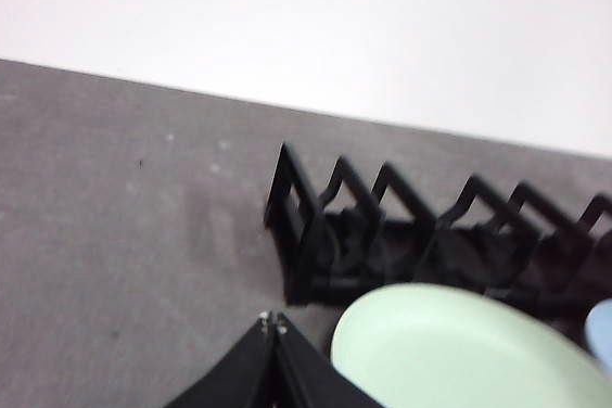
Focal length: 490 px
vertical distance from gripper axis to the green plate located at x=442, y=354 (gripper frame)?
133 mm down
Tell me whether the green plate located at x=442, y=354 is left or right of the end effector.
right
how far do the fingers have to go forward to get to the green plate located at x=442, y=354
182 mm
